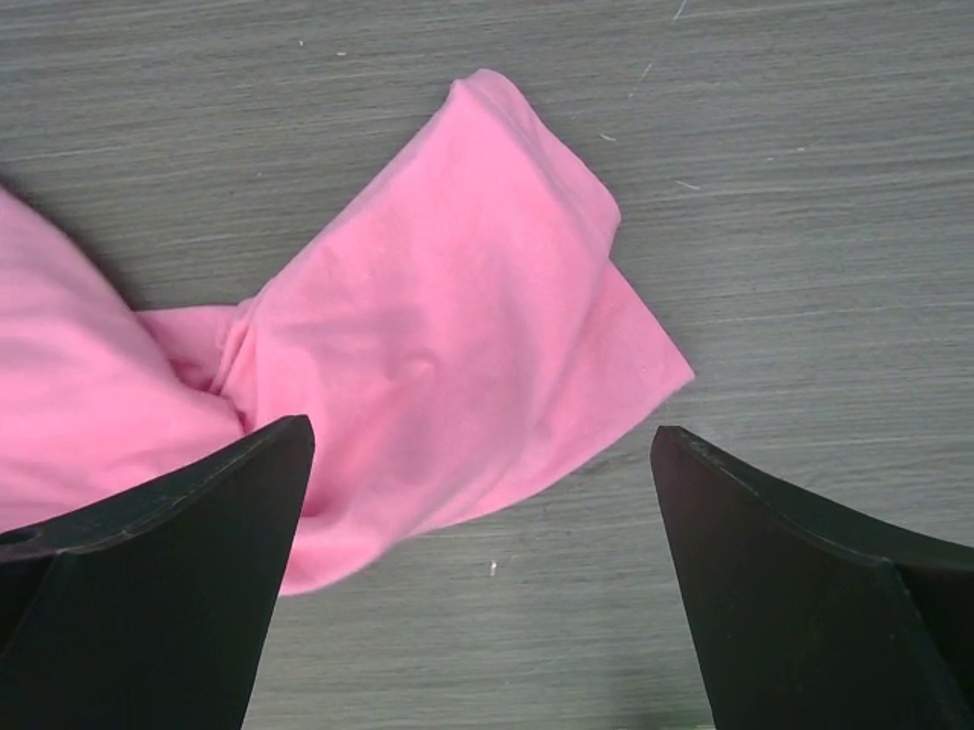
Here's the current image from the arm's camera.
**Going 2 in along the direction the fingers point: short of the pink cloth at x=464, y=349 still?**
Yes

